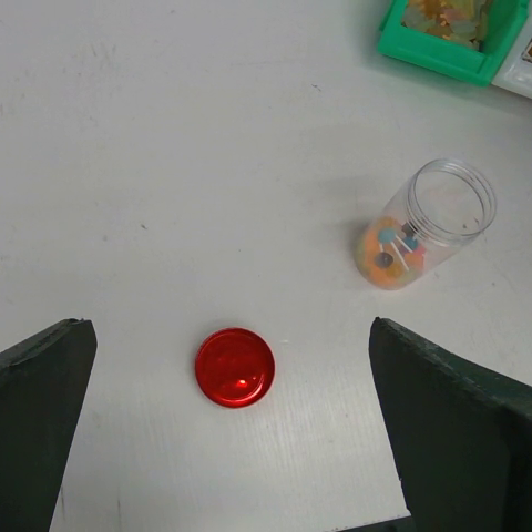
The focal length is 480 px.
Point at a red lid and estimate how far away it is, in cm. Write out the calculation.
Position in the image: (235, 366)
Edge pixels: (195, 367), (274, 367)
Span in the image = 274 - 195 = 79 px
Real span ~ 6.5 cm
Distance from the camera = focal length * real span / span in the image = 480 * 6.5 / 79 = 39.5 cm
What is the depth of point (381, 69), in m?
0.523
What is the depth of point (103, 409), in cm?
38.5
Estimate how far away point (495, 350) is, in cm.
42.7
